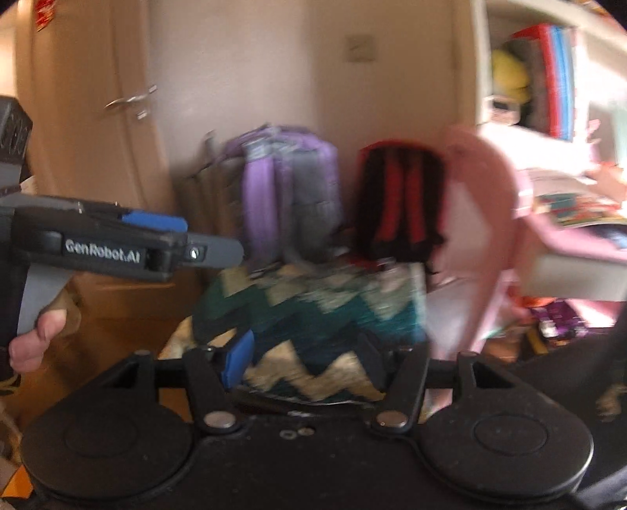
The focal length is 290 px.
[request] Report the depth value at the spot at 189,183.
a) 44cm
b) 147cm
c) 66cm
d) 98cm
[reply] d) 98cm
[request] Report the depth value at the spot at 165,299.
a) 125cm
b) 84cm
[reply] a) 125cm
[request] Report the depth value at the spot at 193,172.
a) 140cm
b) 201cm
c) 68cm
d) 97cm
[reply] d) 97cm
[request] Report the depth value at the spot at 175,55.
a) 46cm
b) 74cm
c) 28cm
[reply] b) 74cm
